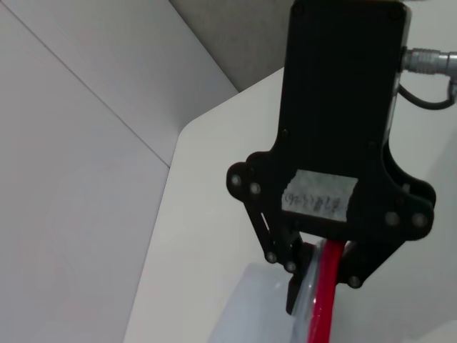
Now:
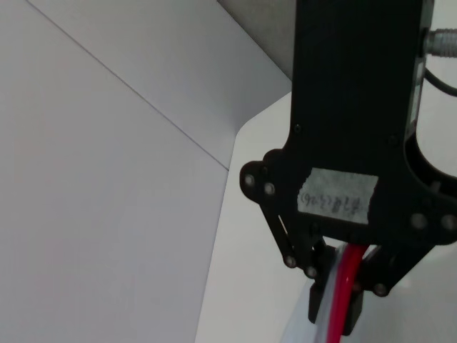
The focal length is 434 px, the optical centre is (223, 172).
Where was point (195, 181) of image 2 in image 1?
[136, 176]
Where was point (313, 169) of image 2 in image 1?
[298, 171]
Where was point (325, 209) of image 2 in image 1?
[308, 208]
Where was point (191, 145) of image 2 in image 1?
[135, 140]
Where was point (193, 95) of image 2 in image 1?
[141, 90]
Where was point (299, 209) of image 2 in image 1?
[283, 208]
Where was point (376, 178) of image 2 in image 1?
[356, 180]
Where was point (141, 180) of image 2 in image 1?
[81, 170]
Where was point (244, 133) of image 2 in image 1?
[188, 133]
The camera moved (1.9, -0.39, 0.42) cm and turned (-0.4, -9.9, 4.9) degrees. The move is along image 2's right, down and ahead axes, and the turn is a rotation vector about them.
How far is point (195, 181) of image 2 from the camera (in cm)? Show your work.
Match in image 1: (136, 176)
Lens distortion: small
Without the rotation = (136, 176) rotated by (0.4, 9.9, -4.9) degrees = (213, 177)
Shift in x = 213 - 195 = 18 px
Pixels from centre = 213 - 223 = -10 px
Depth = (focal length · move right - pixels from centre · move ahead) / shift = (434 · 1.9 - (-10) · 0.42) / 18 = (824.6 - (-4.2)) / 18 = 828.8 / 18 = 46.0 cm
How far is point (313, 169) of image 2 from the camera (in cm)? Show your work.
Match in image 1: (298, 171)
Lens distortion: small
Without the rotation = (298, 171) rotated by (0.4, 9.9, -4.9) degrees = (378, 158)
Shift in x = 378 - 313 = 65 px
Pixels from centre = 378 - 223 = 155 px
Depth = (focal length · move right - pixels from centre · move ahead) / shift = (434 · 1.9 - 155 · 0.42) / 65 = (824.6 - 65.1) / 65 = 759.5 / 65 = 11.7 cm
